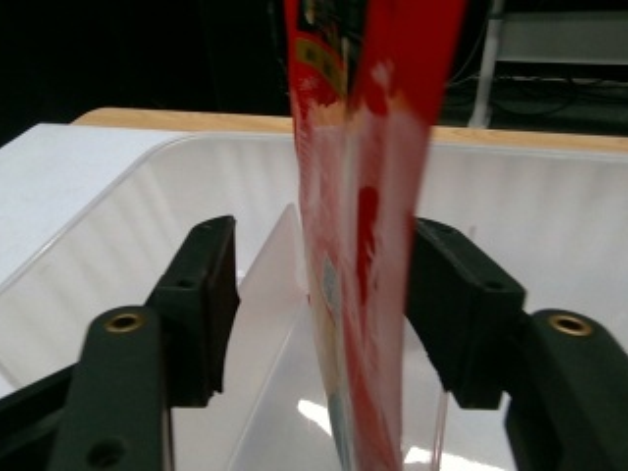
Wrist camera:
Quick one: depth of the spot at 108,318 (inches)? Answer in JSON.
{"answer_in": 3}

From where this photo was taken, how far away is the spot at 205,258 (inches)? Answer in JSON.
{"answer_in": 3}

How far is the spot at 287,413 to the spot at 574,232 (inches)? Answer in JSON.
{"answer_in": 5}

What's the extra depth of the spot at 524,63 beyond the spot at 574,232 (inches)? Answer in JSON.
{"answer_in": 59}

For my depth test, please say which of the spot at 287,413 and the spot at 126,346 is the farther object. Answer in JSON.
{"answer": "spot at 287,413"}

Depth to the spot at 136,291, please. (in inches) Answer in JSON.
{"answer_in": 7}

